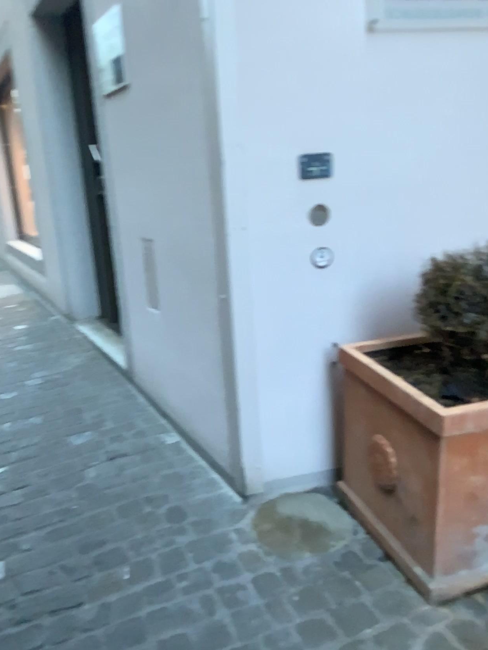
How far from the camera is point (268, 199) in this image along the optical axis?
1.93 metres

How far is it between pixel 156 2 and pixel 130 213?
1.00 m

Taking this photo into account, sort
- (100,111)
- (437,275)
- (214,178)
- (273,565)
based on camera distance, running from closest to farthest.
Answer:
1. (437,275)
2. (273,565)
3. (214,178)
4. (100,111)

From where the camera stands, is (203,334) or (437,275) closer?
(437,275)

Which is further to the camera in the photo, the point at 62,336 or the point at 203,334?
the point at 62,336

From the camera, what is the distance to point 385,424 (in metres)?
1.80

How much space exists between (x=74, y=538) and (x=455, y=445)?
48.6 inches

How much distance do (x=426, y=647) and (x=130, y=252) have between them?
202cm

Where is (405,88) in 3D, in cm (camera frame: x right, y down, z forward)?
(52, -76, 199)

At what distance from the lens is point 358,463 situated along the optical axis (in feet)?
6.68

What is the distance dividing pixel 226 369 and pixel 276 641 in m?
0.86

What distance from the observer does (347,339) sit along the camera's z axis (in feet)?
6.93

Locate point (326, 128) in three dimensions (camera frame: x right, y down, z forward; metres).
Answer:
(0.26, -0.61, 1.94)

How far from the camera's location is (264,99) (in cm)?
186

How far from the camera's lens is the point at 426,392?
1677mm

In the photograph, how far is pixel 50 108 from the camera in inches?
163

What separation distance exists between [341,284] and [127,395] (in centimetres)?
150

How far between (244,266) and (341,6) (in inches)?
33.0

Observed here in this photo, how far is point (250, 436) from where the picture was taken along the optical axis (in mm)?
2097

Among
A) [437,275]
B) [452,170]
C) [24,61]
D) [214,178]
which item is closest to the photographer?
[437,275]

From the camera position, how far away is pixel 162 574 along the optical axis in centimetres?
182

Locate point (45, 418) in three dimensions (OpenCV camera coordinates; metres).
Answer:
(-0.94, 0.45, 2.92)

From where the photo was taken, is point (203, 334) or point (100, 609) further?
point (203, 334)
